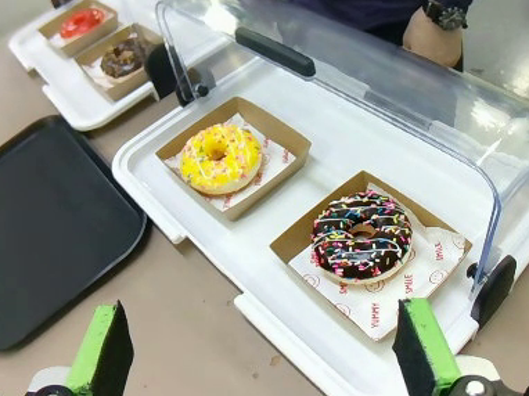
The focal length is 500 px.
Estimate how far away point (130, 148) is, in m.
0.61
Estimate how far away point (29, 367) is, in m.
0.44
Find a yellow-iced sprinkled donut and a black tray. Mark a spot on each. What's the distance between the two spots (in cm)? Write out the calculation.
Yellow-iced sprinkled donut: at (220, 158), depth ≈ 56.6 cm
Black tray: at (36, 223), depth ≈ 57.9 cm
Gap across the image ≈ 26.0 cm
Depth gap = 57.9 - 56.6 = 1.3 cm
Straight-line distance = sqrt(gap across the image^2 + depth gap^2) = sqrt(26.0^2 + 1.3^2) = 26.0 cm
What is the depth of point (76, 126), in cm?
66.2
